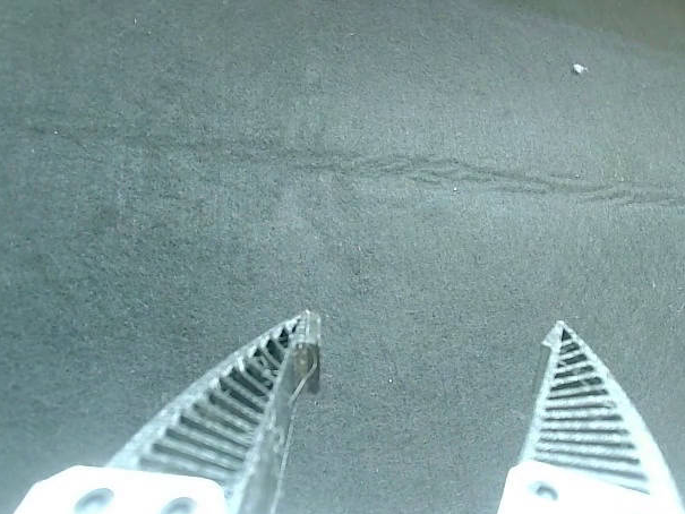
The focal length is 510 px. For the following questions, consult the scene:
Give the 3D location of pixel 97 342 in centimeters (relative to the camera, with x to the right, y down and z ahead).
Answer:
(-8.6, 3.0, 18.4)

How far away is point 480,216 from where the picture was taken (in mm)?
267

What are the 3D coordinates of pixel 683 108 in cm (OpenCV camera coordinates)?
(25.5, -11.1, 37.6)

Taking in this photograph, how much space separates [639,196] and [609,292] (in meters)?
0.080

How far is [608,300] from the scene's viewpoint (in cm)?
27.9

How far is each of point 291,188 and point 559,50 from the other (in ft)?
0.761

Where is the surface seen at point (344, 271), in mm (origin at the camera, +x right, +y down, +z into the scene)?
(1, 6, 228)

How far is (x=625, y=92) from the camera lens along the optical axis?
0.355 meters

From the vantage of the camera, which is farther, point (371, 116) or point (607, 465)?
point (371, 116)

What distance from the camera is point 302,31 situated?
269 mm

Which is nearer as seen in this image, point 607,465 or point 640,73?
point 607,465

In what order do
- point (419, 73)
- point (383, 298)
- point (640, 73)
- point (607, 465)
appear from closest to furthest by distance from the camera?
point (607, 465) → point (383, 298) → point (419, 73) → point (640, 73)

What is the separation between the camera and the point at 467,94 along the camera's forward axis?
0.297 meters

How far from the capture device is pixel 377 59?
0.281m

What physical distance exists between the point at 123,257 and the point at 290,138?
9.3 cm

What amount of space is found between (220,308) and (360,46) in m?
0.167

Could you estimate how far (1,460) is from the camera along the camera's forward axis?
0.533 feet

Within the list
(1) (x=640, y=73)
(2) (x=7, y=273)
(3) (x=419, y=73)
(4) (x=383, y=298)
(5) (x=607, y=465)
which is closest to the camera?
(5) (x=607, y=465)

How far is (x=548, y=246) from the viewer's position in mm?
277

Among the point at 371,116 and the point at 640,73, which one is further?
the point at 640,73

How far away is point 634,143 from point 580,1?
12.1cm

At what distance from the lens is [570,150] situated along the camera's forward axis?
1.024 feet

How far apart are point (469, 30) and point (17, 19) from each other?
0.243 meters
